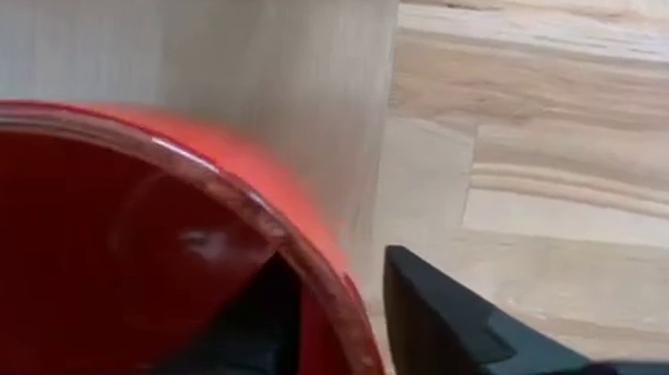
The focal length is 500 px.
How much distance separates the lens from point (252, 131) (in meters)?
0.16

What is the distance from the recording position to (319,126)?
0.16m

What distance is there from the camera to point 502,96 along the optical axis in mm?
209

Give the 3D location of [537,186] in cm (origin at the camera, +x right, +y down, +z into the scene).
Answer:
(8.5, 0.0, 21.7)

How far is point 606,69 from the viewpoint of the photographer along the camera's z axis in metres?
0.21

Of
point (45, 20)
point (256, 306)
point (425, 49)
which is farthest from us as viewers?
point (425, 49)

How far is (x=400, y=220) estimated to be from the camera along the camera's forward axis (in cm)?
21.5

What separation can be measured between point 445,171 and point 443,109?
0.083 ft

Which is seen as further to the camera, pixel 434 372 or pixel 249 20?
pixel 249 20

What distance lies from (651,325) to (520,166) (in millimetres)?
95

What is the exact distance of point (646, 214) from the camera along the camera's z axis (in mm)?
222

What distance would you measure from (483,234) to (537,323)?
0.159ft

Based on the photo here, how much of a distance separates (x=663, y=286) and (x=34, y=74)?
263 millimetres

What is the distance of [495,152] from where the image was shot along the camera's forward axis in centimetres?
21.3

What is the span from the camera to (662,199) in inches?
8.72

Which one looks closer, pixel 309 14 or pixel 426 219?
pixel 309 14

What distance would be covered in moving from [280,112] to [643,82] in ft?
0.50

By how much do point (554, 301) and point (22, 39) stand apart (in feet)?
0.75

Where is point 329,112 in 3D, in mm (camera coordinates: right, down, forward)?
(-2, -24, 159)

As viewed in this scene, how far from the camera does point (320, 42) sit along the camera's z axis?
0.508ft

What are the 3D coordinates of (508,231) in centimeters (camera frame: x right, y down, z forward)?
(7.3, 1.9, 21.9)

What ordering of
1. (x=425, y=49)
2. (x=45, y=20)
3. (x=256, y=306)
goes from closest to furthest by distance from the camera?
(x=256, y=306), (x=45, y=20), (x=425, y=49)
